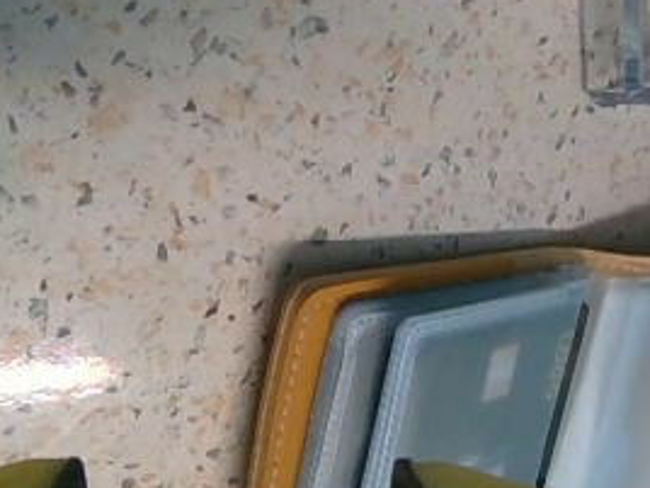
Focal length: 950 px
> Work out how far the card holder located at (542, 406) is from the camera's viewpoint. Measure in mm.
200 mm
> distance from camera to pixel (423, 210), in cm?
17.8 cm
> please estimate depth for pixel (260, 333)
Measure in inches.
6.4 in
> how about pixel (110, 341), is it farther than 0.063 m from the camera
Yes
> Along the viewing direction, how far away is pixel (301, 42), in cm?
14.7 cm
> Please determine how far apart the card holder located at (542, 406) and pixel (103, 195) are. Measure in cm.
10.8 cm
